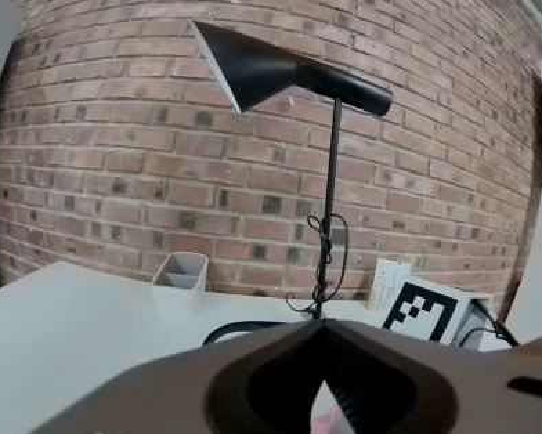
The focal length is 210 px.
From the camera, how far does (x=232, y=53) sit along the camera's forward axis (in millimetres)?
215

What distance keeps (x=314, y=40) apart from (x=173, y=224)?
22.37 inches

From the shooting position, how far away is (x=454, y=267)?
536 millimetres

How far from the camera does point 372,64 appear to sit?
0.439 metres

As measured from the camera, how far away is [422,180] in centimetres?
48.8

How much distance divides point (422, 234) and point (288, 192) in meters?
0.421

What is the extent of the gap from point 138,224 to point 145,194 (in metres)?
0.076

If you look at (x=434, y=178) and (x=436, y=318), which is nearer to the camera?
(x=436, y=318)

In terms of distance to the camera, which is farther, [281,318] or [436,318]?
[281,318]

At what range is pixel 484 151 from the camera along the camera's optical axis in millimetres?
473

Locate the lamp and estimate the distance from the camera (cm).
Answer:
[292, 78], 25.7 cm

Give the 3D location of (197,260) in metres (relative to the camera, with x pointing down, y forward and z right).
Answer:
(0.102, 0.497, -0.178)

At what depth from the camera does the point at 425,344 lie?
0.194 ft

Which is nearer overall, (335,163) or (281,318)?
(335,163)

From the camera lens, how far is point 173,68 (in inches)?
17.22

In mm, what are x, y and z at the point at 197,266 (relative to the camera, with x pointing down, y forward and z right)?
(115, 496, -179)

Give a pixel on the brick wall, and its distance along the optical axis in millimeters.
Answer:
(154, 144), 466 millimeters

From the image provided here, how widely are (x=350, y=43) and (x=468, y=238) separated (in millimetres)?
735

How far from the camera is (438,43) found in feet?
1.367
